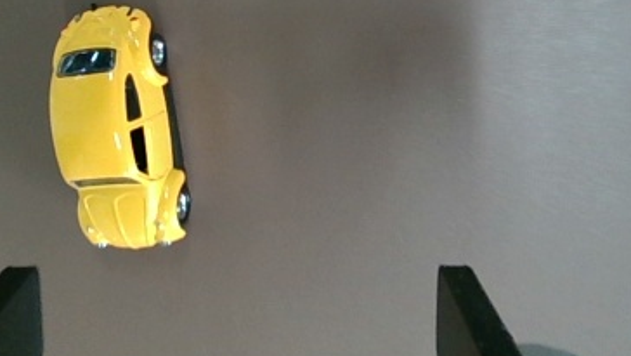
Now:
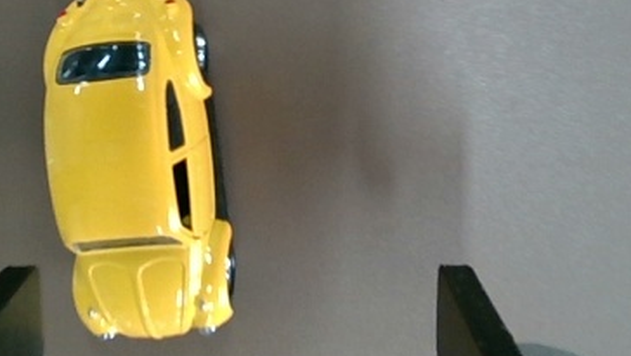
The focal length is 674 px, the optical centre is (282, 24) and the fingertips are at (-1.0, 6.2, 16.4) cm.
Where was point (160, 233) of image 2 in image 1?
[124, 175]
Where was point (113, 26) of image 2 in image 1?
[95, 37]
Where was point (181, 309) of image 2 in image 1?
[145, 229]
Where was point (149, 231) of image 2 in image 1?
[117, 174]
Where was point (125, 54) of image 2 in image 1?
[101, 56]
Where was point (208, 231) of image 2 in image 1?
[165, 176]
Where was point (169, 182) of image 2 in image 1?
[127, 142]
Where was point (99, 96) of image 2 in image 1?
[83, 85]
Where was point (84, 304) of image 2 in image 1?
[84, 223]
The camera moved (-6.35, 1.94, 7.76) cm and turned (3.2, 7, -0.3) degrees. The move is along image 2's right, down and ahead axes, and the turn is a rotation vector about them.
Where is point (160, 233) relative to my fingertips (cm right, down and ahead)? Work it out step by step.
Same point in image 1: (124, 175)
Lens distortion: small
With the camera's turn undone = (124, 175) rotated by (-3.2, -7, 0.3) degrees = (30, 221)
Disparity in x = 30 - 160 = -130 px
Pixels from centre = 30 - 282 = -252 px
Depth = (focal length * move right - pixels from centre * move ahead) / disparity = (674 * (-6.35) - (-252) * 7.76) / (-130) = (-4279.9 - (-1955.52)) / (-130) = -2324.38 / (-130) = 17.9 cm
Right of the camera = (x - centre x) * depth / focal length = (160 - 282) * 17.9 / 674 = -3.2 cm
Down from the camera = (y - centre y) * depth / focal length = (233 - 24) * 17.9 / 674 = 5.6 cm
Offset = (right, down, depth) - fingertips = (-3.2, 5.6, 17.9) - (-1.0, 6.2, 16.4) = (-2.2, -0.6, 1.5) cm
Would the fingertips close on that exact spot? maybe
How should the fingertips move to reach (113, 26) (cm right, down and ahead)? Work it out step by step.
Same point in image 1: (95, 37)
Lens distortion: small
With the camera's turn undone = (95, 37) rotated by (-3.2, -7, 0.3) degrees = (2, 75)
Disparity in x = 2 - 113 = -111 px
Pixels from centre = 2 - 282 = -280 px
Depth = (focal length * move right - pixels from centre * move ahead) / disparity = (674 * (-6.35) - (-280) * 7.76) / (-111) = (-4279.9 - (-2172.8)) / (-111) = -2107.1 / (-111) = 19.0 cm
Right of the camera = (x - centre x) * depth / focal length = (113 - 282) * 19.0 / 674 = -4.8 cm
Down from the camera = (y - centre y) * depth / focal length = (26 - 24) * 19.0 / 674 = 0.1 cm
Offset = (right, down, depth) - fingertips = (-4.8, 0.1, 19.0) - (-1.0, 6.2, 16.4) = (-3.8, -6.1, 2.6) cm
Would the fingertips close on that exact spot? no
